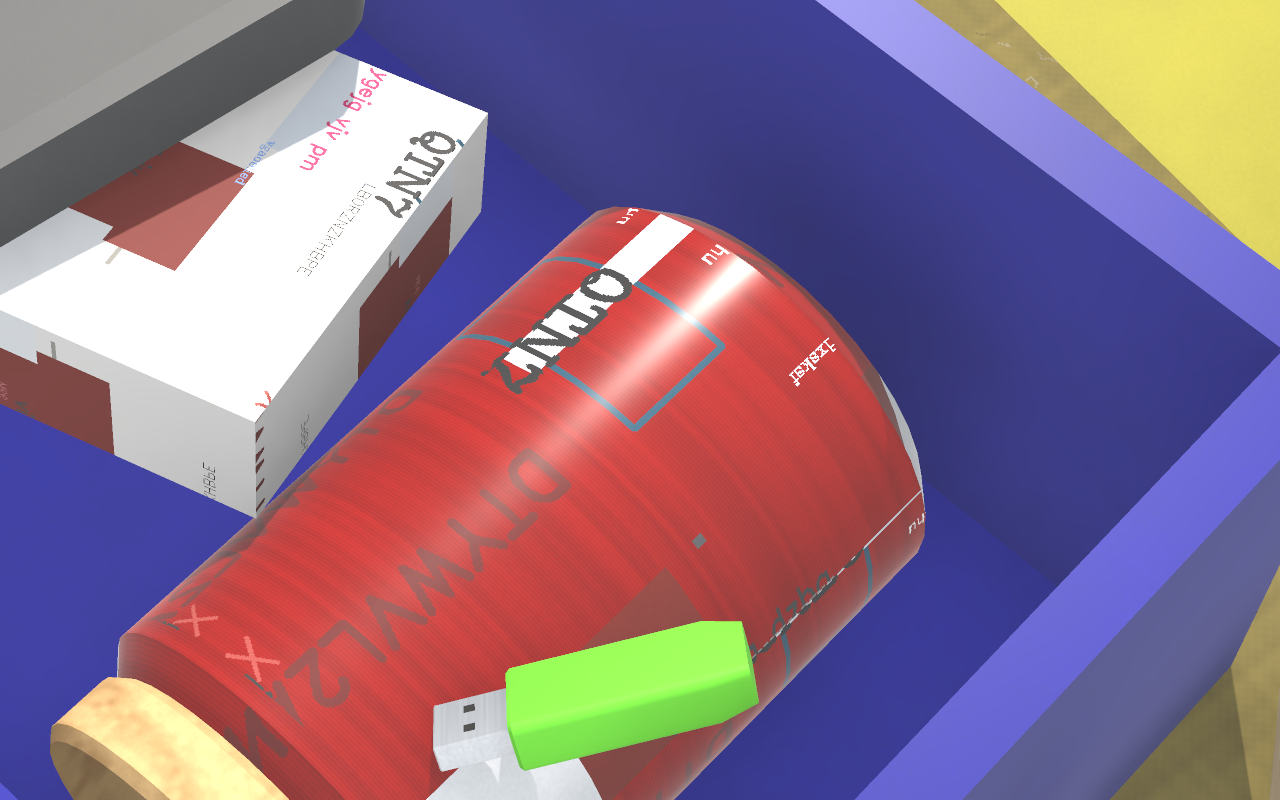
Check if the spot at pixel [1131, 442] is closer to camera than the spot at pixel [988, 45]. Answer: yes
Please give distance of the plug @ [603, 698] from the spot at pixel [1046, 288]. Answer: 4.2 inches
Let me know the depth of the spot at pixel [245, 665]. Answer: 18.2 inches
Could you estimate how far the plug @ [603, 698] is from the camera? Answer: 17.5 inches
